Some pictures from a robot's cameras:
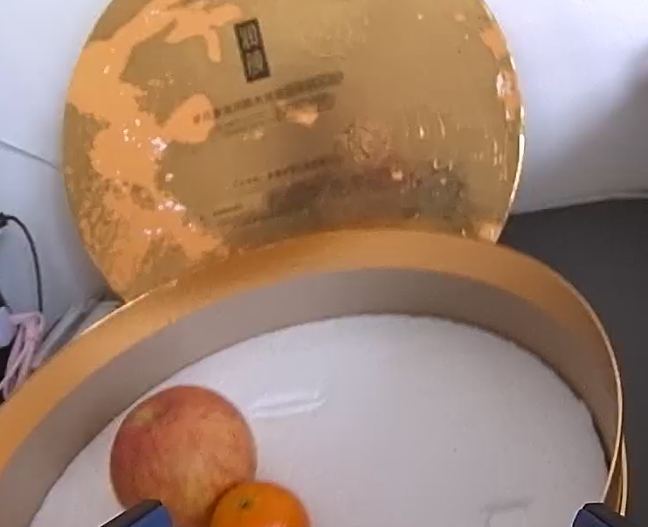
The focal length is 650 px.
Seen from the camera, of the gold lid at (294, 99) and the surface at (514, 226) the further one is the surface at (514, 226).
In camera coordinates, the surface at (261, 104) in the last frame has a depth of 48.2 centimetres.
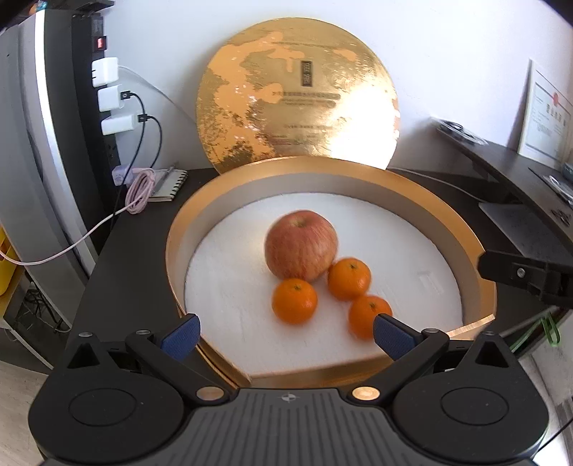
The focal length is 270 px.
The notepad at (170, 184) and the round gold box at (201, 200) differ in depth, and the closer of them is the round gold box.
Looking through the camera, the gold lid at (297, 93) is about 38.7 centimetres away.
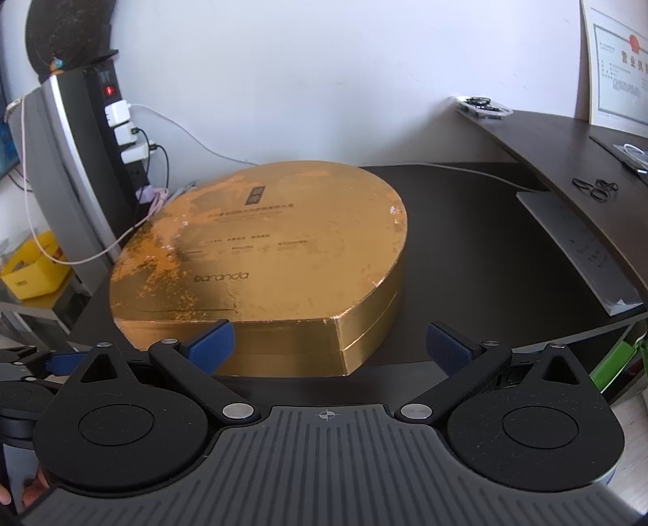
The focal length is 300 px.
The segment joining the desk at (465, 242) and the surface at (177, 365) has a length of 40.1 centimetres.
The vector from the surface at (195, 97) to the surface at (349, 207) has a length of 48.8 centimetres.
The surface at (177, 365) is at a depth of 7.6 centimetres.
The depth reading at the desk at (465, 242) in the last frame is 39.7 centimetres.
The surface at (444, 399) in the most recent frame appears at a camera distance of 6.2 centimetres.
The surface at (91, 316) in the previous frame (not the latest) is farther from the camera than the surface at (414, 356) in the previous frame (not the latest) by 18.7 centimetres.
